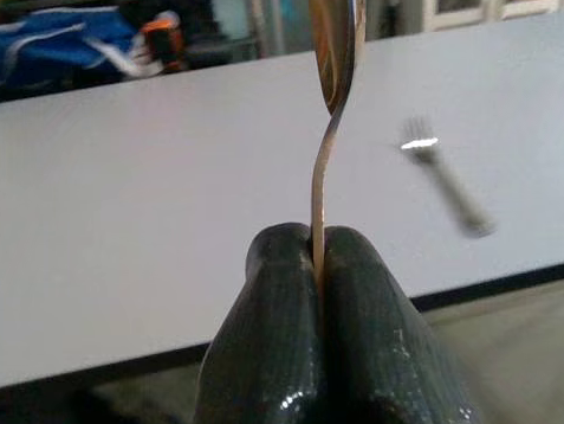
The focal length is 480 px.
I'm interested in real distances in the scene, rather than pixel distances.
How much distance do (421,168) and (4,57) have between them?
2.612 ft

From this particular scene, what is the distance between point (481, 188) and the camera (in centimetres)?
37.4

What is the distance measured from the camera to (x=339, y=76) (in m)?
0.090

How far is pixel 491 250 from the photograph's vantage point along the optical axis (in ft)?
1.014

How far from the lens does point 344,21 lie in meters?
0.089

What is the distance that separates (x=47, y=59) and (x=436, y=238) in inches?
31.56

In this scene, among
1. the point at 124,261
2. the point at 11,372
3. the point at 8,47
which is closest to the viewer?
the point at 11,372

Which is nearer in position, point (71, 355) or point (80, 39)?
point (71, 355)

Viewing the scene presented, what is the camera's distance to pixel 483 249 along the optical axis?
0.311 meters

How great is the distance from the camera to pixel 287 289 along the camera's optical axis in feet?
0.231

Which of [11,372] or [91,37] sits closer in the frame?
[11,372]

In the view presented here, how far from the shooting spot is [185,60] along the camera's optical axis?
906mm

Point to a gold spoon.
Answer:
[331, 25]

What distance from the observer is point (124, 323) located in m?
0.286

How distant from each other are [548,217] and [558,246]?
34 millimetres

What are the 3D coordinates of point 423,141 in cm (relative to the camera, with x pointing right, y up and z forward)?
(13.4, 6.7, 45.6)

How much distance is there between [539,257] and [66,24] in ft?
2.869

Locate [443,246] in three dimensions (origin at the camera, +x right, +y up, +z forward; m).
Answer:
(0.106, -0.023, 0.317)
